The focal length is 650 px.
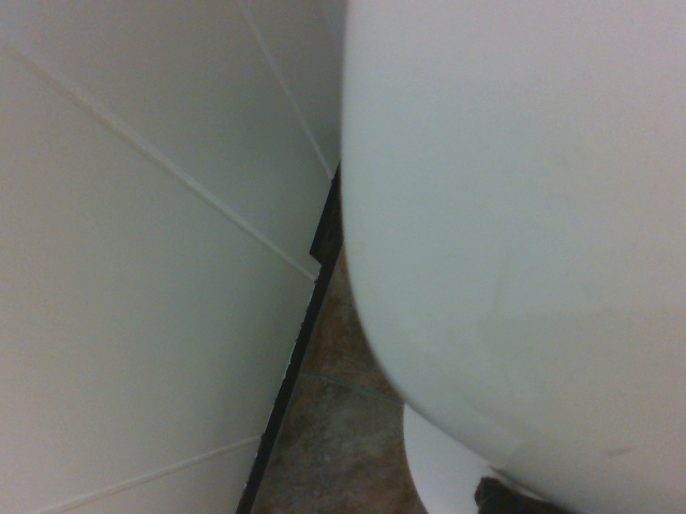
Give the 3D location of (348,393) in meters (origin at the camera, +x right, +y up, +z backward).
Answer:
(0.006, -0.178, -0.810)

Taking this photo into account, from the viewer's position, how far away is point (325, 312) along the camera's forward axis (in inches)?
32.85

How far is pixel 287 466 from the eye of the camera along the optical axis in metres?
0.802

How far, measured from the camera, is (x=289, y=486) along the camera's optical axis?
0.797 meters

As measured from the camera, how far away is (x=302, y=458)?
0.802 m

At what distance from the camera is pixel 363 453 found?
2.606 feet

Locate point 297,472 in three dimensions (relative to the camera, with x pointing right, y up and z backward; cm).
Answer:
(-5.7, -27.2, -79.9)

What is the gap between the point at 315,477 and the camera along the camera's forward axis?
79.6 centimetres

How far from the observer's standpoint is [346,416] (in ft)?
2.642

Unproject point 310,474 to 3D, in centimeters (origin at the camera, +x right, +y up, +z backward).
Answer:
(-4.2, -27.4, -79.7)

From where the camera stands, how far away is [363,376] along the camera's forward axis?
814mm

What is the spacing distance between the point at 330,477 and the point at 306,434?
58mm

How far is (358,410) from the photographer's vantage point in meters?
0.805
